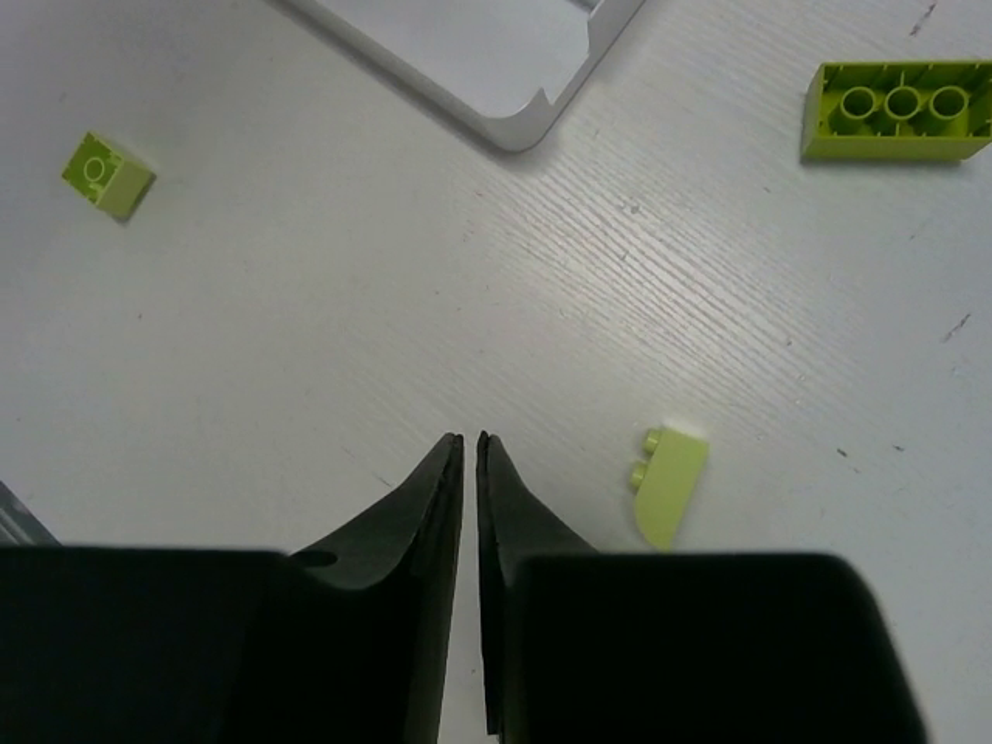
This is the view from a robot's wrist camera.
Input: Hit the lime sloped brick at [670, 485] from its left side, as seen in the image: would it move toward the picture's middle?
Output: no
Input: Does the left side of the frame lie nearer to the lime sloped brick at [670, 485] than the right side does?
Output: no
